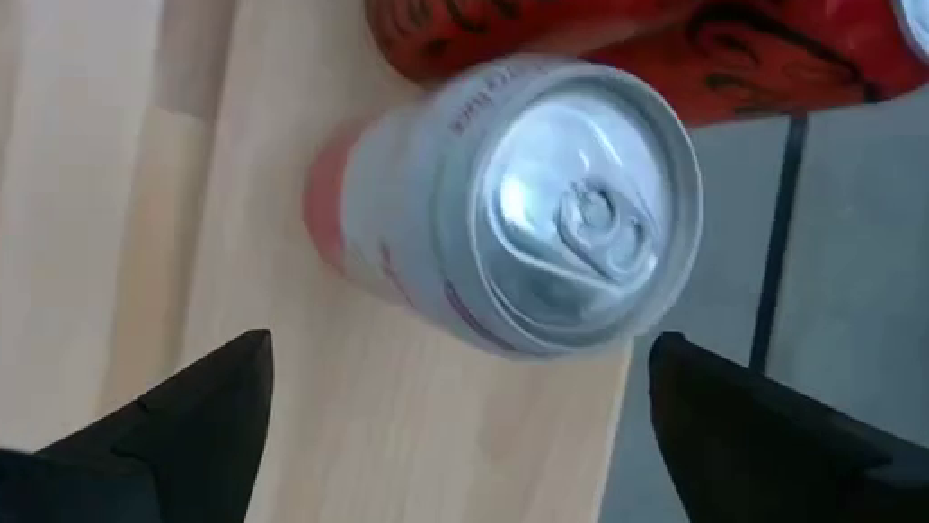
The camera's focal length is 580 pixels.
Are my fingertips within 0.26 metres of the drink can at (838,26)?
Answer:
Yes.
